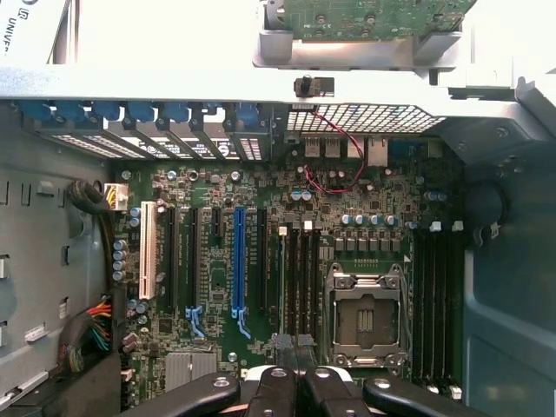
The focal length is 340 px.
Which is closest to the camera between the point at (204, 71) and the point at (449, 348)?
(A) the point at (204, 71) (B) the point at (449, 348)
(A)
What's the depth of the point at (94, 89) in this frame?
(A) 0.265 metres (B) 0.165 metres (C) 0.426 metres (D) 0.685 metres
(B)
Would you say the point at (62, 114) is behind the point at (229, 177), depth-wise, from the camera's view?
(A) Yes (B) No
(B)
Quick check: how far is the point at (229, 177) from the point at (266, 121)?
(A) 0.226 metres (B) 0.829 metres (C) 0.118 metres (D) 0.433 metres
(C)
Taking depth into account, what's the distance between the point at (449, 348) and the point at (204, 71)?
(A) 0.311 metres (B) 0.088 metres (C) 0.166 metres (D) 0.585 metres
(A)
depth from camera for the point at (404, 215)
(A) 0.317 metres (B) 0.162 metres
(A)
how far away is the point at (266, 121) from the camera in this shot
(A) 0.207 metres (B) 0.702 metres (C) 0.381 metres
(A)
